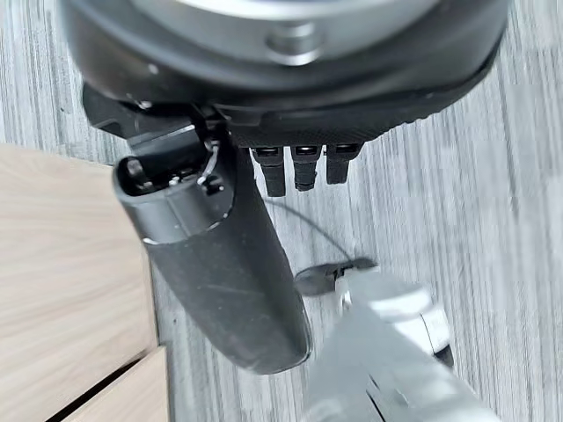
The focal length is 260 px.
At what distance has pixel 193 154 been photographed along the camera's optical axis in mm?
60

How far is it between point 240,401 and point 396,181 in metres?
0.64

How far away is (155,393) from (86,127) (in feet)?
2.28

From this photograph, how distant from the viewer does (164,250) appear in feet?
0.22

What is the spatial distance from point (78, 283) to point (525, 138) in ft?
2.98

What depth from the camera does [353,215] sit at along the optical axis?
59.8 cm

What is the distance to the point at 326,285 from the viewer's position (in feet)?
1.98

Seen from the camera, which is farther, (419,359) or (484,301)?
(484,301)

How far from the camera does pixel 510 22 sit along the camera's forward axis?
532mm

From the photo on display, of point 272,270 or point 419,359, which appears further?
point 419,359

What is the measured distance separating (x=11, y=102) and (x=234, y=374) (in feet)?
3.14

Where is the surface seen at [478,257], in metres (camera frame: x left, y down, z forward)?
(-0.417, 0.080, 0.560)

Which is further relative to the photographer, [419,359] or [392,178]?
[392,178]

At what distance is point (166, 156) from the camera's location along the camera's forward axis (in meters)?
0.06

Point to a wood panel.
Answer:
(62, 265)

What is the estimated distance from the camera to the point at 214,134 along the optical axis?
0.200ft

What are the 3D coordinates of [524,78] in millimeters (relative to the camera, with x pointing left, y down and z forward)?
(-497, -287, 532)

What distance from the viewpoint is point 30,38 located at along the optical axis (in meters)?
0.71
